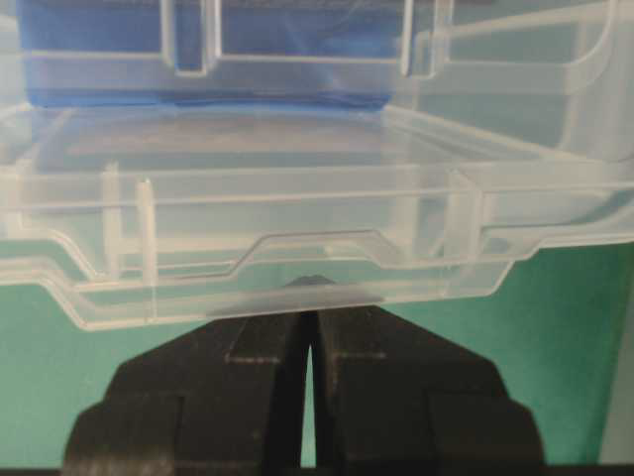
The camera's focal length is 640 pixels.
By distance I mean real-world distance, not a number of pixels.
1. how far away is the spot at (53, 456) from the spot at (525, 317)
around 0.270 m
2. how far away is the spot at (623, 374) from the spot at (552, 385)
around 0.044 m
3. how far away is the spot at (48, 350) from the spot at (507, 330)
around 0.251 m
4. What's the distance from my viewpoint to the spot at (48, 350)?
around 0.316 m
